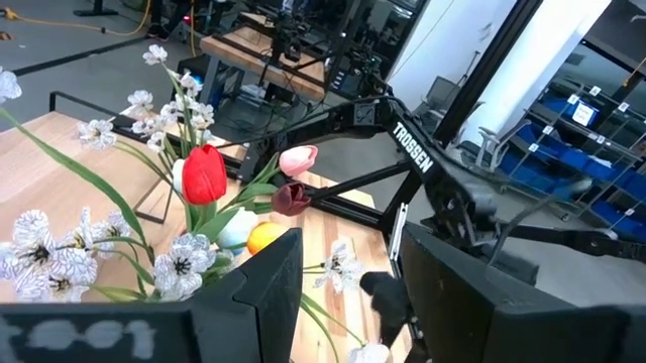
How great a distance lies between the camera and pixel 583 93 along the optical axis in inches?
182.63

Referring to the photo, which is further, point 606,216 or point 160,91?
point 606,216

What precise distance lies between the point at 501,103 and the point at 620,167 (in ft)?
7.932

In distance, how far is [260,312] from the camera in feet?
0.192

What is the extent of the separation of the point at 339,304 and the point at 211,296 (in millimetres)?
615

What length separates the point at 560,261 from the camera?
389.8 centimetres

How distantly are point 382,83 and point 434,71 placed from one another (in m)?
3.223

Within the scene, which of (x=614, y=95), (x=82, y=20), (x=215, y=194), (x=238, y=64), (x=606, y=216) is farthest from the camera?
(x=606, y=216)

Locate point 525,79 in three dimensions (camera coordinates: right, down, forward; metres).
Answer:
(2.589, -1.366, 4.191)

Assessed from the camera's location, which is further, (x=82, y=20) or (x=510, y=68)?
(x=510, y=68)

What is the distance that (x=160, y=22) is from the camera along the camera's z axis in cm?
400.5

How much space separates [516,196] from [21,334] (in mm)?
5938

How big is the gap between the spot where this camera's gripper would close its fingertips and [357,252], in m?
0.713

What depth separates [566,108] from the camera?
15.156ft

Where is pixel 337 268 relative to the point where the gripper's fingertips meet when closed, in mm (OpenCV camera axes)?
(-2, 35, 102)

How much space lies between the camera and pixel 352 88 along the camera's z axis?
225.7 centimetres

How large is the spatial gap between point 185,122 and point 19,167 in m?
0.198

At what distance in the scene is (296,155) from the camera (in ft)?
1.237

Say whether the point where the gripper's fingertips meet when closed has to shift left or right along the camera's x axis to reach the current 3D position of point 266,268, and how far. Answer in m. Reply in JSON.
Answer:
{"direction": "left", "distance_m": 0.023}

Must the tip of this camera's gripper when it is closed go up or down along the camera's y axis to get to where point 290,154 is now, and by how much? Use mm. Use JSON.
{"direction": "up", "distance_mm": 54}

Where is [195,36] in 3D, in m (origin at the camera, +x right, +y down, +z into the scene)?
(-1.630, -1.861, 4.083)

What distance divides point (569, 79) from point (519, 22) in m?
5.251

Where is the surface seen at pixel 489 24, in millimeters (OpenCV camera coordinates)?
(2274, -2222, 4496)

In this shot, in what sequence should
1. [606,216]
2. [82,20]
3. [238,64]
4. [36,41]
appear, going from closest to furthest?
[238,64]
[36,41]
[82,20]
[606,216]

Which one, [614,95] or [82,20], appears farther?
[614,95]

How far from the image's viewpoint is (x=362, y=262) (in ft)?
2.558

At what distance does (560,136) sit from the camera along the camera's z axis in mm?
4853
